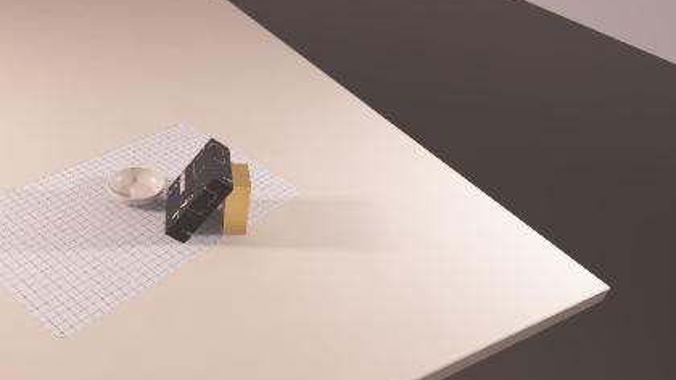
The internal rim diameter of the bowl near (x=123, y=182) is 8.0 centimeters.
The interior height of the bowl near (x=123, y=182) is 1.9 centimeters.
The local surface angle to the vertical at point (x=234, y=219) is 0°.
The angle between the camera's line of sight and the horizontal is 34°.
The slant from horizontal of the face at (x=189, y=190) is 57°.
